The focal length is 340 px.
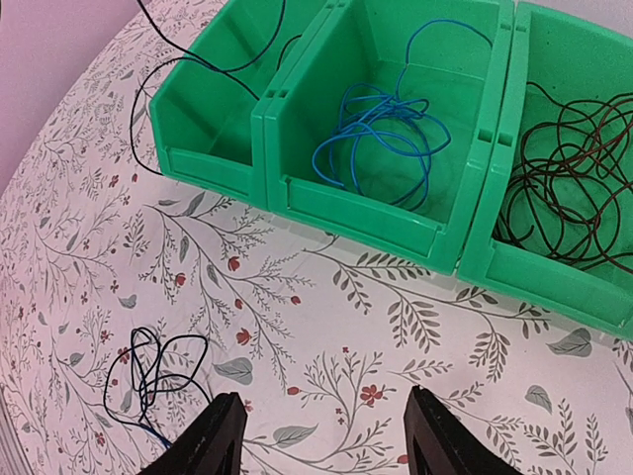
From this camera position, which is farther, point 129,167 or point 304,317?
point 129,167

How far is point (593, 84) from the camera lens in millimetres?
170

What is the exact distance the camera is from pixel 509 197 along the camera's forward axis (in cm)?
19.7

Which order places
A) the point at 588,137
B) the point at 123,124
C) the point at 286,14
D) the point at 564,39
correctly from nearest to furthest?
the point at 564,39 → the point at 588,137 → the point at 286,14 → the point at 123,124

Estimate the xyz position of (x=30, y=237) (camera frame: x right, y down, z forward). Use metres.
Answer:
(-0.436, 0.002, 0.382)

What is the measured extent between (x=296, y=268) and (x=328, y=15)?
0.179 meters

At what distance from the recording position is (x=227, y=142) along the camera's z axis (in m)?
0.291

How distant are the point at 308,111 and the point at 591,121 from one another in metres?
0.205

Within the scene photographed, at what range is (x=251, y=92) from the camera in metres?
0.302

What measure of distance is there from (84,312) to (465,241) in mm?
353

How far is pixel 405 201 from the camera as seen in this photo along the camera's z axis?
22.1 cm

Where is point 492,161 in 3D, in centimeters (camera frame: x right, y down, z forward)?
(7.6, -3.2, 13.2)

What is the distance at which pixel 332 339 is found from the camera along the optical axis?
0.208 metres

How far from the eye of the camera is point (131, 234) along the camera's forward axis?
0.299 m

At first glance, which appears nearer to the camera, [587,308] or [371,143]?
[587,308]

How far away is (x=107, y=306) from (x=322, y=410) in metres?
0.229

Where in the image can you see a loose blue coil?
(381,128)

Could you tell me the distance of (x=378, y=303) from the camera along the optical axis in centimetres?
20.8
